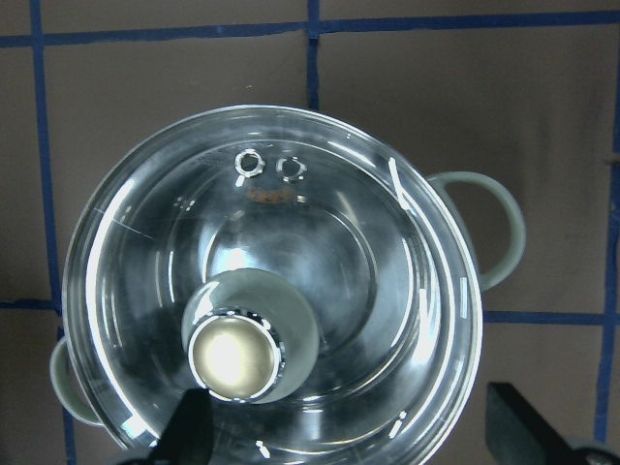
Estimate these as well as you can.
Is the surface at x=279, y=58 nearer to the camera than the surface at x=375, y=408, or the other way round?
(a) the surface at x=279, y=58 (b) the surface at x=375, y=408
b
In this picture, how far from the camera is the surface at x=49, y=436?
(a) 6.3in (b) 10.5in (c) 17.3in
c
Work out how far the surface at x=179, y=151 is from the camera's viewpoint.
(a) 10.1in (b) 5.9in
a
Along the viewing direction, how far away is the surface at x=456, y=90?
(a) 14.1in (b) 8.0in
a
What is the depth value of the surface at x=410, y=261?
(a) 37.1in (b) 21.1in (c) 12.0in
c
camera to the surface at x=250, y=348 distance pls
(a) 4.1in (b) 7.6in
b
